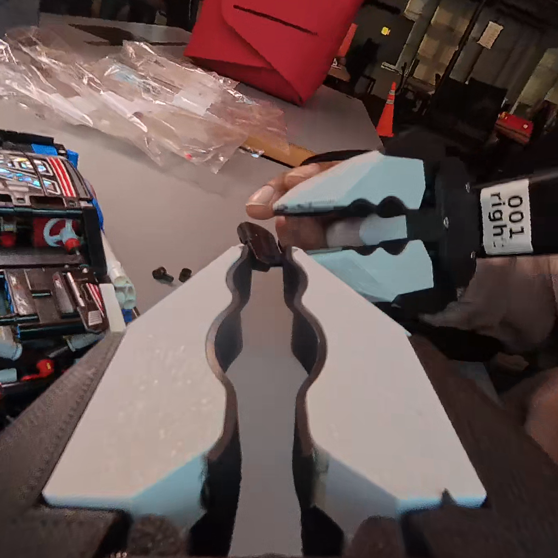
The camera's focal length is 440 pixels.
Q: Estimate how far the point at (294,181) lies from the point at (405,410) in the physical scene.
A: 6.1 in.
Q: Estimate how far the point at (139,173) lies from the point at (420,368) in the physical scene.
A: 17.6 in.
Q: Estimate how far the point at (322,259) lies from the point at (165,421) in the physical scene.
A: 4.3 in.
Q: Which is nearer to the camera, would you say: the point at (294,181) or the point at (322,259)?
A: The point at (322,259).
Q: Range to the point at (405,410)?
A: 3.1 in.
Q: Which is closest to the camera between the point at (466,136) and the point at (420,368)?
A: The point at (420,368).
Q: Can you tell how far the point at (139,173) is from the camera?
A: 18.8 in.
